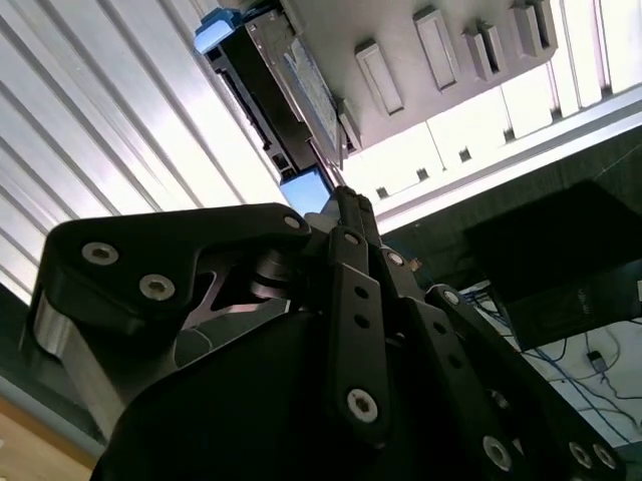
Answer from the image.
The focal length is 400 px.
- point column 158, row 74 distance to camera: 31.7 centimetres
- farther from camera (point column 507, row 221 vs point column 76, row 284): Point column 507, row 221
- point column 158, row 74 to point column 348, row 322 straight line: 31.0 centimetres
